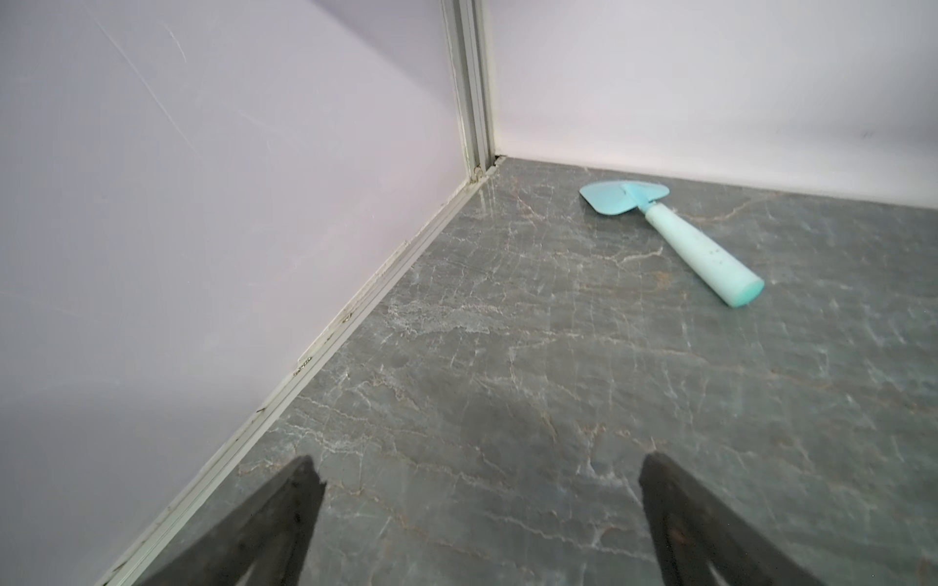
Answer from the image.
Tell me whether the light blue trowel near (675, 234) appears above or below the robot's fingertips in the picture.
above
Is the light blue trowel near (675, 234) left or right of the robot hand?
right
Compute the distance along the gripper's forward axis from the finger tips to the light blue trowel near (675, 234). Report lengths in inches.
8.0
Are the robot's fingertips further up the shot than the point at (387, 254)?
no
